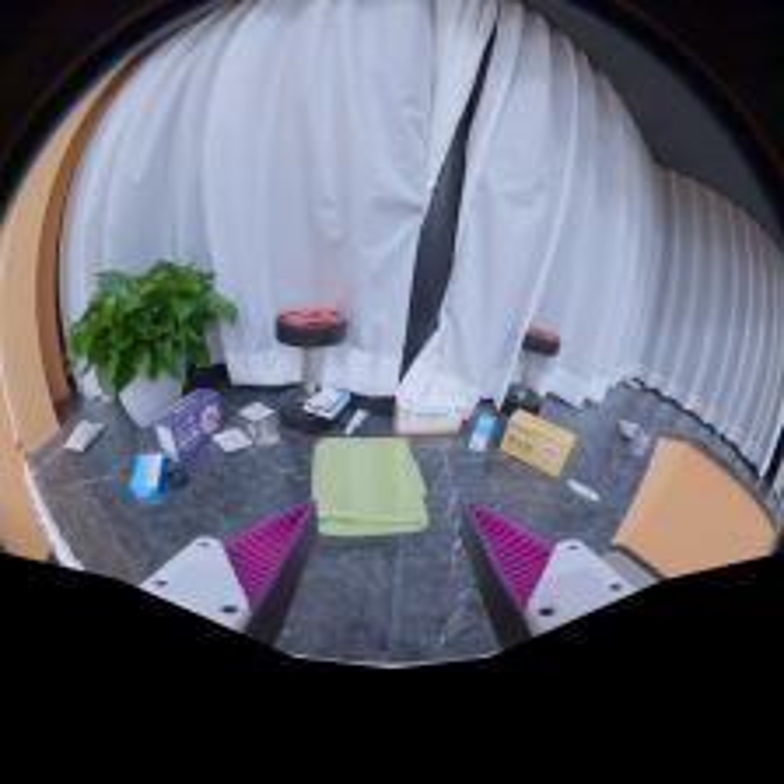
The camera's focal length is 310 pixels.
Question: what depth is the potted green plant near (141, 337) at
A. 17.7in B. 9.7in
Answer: A

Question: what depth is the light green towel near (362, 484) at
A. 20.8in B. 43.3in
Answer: A

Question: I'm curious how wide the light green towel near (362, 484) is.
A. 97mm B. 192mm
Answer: B

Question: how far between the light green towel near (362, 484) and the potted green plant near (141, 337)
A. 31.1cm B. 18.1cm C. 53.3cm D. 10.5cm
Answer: C

